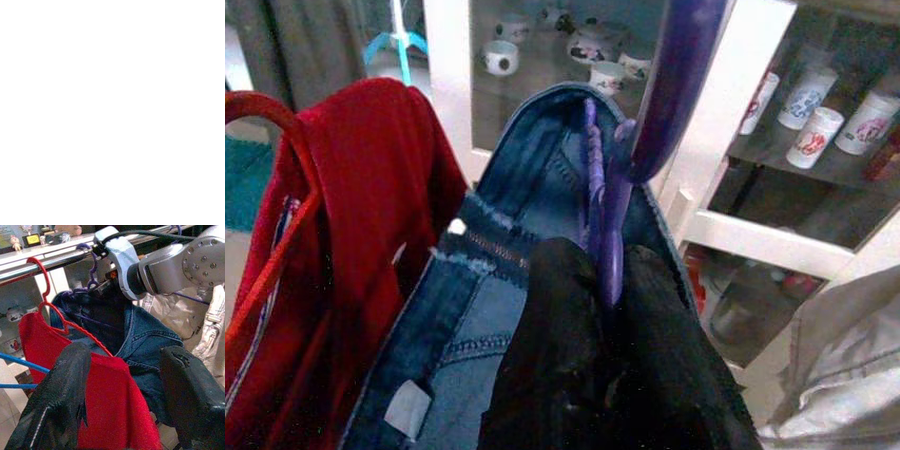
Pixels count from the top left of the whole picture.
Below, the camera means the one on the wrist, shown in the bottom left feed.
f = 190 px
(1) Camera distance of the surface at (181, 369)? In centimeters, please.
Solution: Depth: 7.4 centimeters.
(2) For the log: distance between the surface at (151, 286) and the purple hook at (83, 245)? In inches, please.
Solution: They're about 5.2 inches apart.
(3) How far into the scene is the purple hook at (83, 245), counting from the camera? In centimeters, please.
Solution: 30.1 centimeters or so.
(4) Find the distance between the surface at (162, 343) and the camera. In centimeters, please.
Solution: Approximately 31.7 centimeters.
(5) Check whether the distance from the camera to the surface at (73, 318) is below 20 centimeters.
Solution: Nope
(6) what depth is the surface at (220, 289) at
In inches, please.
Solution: Depth: 17.4 inches.
